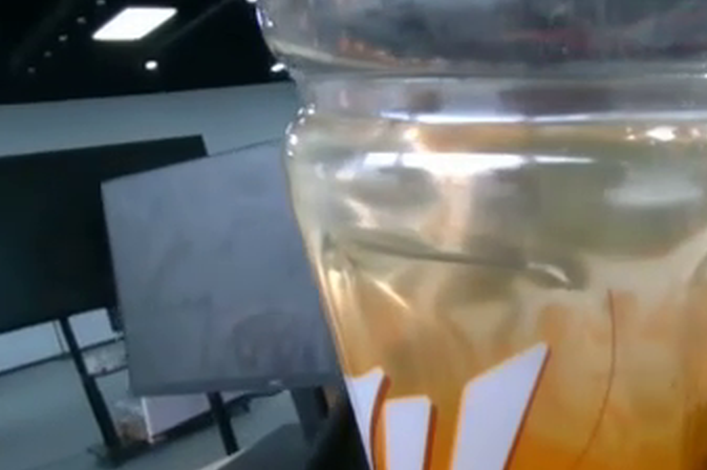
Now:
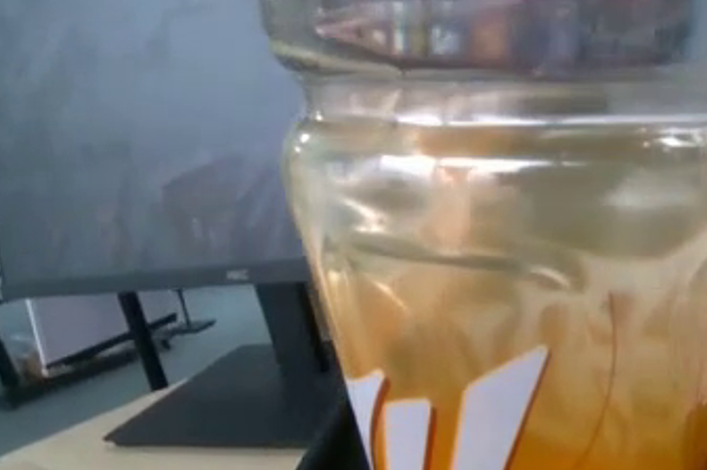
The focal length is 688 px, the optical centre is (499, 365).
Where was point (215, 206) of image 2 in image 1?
[261, 340]
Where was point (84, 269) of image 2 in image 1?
[184, 376]
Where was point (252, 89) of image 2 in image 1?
[283, 270]
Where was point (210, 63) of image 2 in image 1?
[259, 253]
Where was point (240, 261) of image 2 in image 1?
[277, 373]
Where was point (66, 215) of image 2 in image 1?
[172, 341]
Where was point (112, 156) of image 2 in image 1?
[201, 306]
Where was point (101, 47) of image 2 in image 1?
[196, 239]
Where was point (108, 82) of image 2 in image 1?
[199, 261]
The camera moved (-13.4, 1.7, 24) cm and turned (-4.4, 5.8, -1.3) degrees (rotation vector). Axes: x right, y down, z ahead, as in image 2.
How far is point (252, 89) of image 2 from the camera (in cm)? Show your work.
Same point in image 1: (283, 270)
Lens distortion: small
Corrected for the turn = (283, 270) rotated by (4.4, -5.8, 1.3) degrees = (203, 205)
Disparity in y = 205 - 89 = 116 px
Pixels from centre = 205 - 365 = -160 px
Depth = (focal length × move down - pixels from centre × move ahead) / disparity = (688 × 1.7 - (-160) × 24) / 116 = (1169.6 - (-3840)) / 116 = 5009.6 / 116 = 43.2 cm
